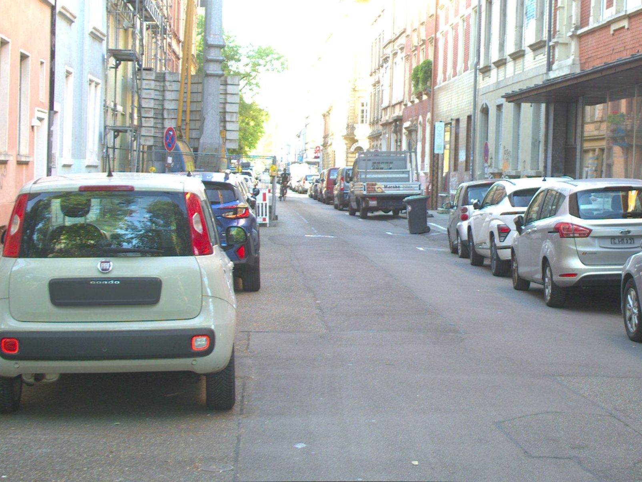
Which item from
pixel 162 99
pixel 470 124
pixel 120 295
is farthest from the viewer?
pixel 470 124

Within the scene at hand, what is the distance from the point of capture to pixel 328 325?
1425cm

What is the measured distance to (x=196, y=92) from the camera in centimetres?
4205

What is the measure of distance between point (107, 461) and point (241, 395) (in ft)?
4.57

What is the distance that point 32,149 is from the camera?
26.5m

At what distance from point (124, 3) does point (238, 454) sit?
3219 cm

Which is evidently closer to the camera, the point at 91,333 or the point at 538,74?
the point at 91,333

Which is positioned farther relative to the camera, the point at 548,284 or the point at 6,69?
the point at 6,69

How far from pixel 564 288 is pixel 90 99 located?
18.9 metres

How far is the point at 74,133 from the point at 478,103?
2232cm

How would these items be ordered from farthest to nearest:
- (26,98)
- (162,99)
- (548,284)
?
(162,99) > (26,98) > (548,284)

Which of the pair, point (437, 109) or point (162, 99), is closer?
point (162, 99)

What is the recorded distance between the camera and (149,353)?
27.6 ft

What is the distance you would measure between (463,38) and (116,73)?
2245cm

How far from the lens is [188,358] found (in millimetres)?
8435

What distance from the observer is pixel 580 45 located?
34449 mm

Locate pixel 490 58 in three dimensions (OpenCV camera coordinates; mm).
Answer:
(5914, -6302, 47882)

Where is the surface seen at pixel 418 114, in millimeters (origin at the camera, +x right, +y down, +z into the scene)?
(5026, -6490, 71027)

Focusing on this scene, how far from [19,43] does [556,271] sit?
10.6 metres

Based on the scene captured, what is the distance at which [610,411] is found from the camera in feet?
31.0

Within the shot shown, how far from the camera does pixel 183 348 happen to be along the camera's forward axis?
27.7 ft

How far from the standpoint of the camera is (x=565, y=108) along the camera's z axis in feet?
116

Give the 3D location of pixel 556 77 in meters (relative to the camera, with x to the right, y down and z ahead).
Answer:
(6.11, -4.20, 35.55)
